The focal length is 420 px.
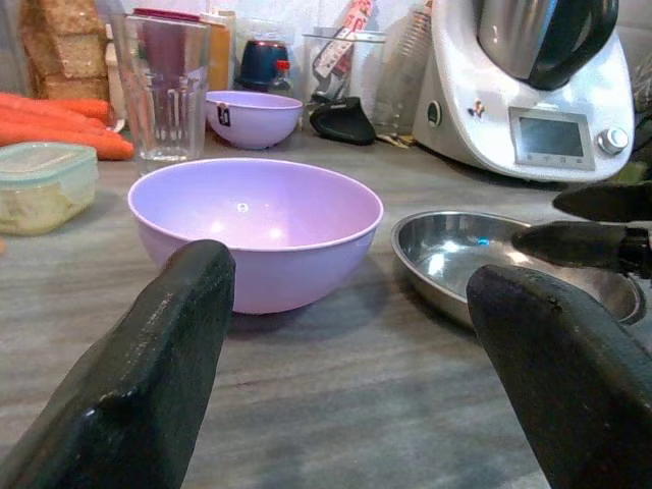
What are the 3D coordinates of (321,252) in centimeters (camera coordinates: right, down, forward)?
(-0.4, 0.5, 18.6)

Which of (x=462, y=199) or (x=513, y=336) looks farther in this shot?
(x=462, y=199)

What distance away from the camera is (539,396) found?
7.6 centimetres

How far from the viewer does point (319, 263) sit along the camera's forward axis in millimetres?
193

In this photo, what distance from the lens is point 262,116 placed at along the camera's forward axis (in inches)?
20.51

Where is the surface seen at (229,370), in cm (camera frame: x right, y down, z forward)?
(-4.8, 6.1, 19.6)

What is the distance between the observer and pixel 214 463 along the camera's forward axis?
0.153 meters

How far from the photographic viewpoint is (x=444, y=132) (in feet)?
1.927

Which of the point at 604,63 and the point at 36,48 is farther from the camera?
the point at 604,63

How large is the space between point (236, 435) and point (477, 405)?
0.366ft

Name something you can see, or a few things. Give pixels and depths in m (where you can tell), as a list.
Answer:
- steel bowl [509, 260]
- purple bowl [254, 228]: 0.289 m

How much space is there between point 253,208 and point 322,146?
36.1cm

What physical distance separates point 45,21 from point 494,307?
26.14 inches

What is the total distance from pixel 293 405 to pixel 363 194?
139 millimetres

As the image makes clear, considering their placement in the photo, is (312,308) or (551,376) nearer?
(551,376)

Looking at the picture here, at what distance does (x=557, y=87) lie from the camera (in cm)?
57.3

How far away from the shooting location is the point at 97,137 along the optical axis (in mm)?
443

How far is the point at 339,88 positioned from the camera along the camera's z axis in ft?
2.246
